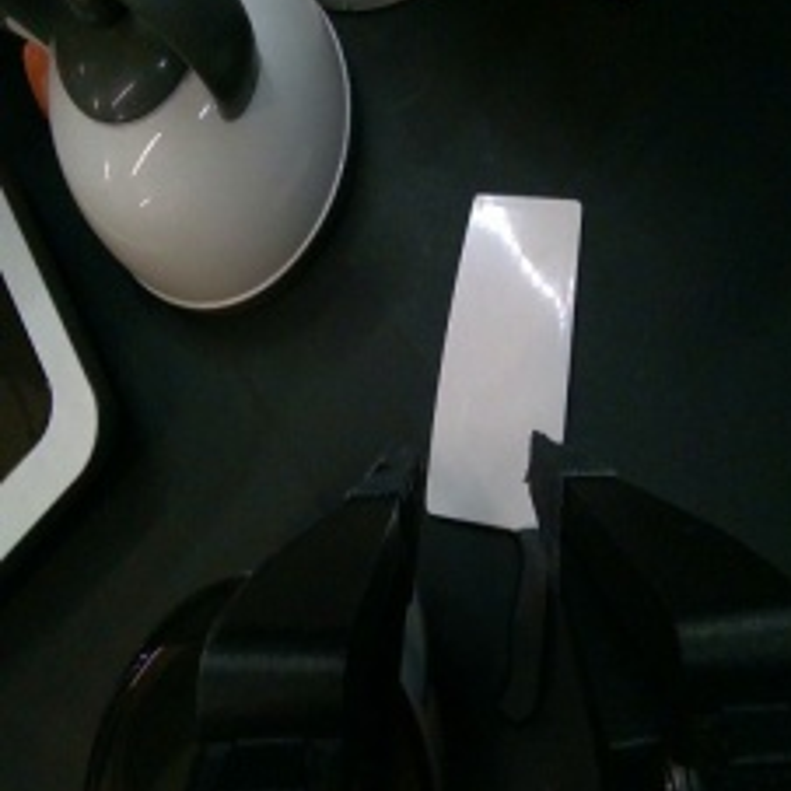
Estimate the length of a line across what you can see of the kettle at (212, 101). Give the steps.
Physical span: about 10.6 cm
Edge pixels: (62, 158), (340, 53)
Apparent span = sqrt((340 - 62)^2 + (158 - 53)^2) = 297 px
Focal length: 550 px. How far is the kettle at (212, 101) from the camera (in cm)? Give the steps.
Distance = focal length * physical span / apparent span = 550 * 10.6 / 297 = 19.6 cm
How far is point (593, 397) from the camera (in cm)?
21.3
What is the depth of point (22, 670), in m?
0.23
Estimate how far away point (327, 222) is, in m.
0.23
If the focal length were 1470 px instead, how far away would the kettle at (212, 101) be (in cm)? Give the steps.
Distance = focal length * physical span / apparent span = 1470 * 10.6 / 297 = 52.5 cm
